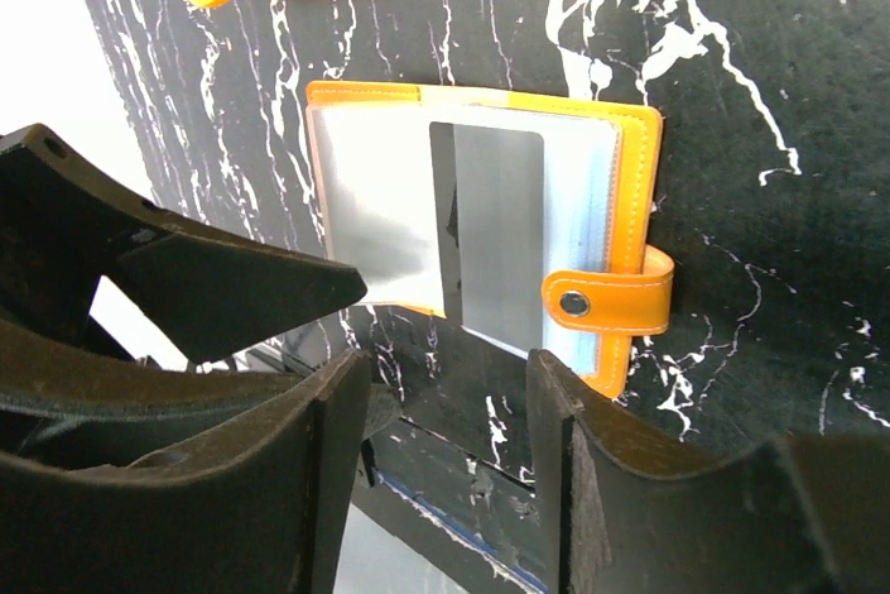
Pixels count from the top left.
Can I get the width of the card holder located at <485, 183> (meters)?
0.10 m
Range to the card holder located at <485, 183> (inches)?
8 in
